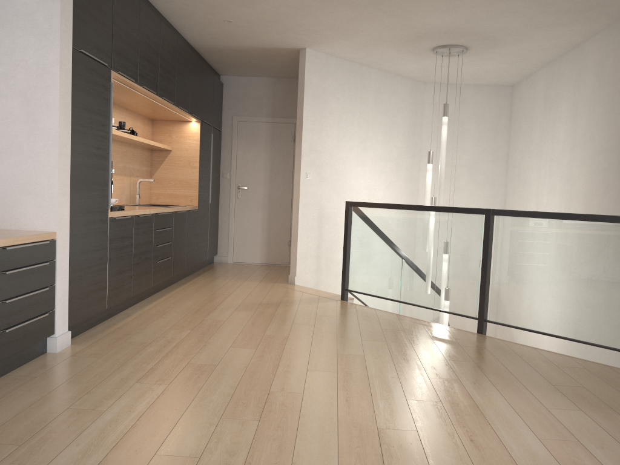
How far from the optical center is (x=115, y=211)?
4.16 meters

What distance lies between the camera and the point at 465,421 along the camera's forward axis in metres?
2.56

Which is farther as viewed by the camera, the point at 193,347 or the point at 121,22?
the point at 121,22

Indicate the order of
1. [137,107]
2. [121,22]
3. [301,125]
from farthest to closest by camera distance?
[301,125]
[137,107]
[121,22]

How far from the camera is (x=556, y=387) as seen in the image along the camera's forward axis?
3097 millimetres

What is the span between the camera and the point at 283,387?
2.90 meters

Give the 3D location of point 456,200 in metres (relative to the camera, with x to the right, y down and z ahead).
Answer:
(2.10, -0.45, 7.67)

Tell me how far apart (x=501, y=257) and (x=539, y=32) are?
7.98ft

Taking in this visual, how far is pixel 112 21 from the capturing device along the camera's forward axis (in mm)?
3936

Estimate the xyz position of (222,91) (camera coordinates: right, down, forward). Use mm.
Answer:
(-1251, -2022, 7679)

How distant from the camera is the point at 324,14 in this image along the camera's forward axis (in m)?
4.91

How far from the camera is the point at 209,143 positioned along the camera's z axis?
7.04 meters

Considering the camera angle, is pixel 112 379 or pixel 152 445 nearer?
pixel 152 445

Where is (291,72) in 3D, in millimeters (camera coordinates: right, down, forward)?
(-252, -2181, 7339)

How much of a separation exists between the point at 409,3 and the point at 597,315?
288cm

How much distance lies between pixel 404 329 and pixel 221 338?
147cm

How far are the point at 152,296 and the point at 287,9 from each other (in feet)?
9.69

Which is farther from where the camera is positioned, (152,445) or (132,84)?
(132,84)

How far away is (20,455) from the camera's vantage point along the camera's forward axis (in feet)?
6.75

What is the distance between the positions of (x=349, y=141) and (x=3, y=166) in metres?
4.19

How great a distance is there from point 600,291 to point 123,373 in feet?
10.2

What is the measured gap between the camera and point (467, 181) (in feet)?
25.1

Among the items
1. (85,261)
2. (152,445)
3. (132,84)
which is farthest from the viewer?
(132,84)
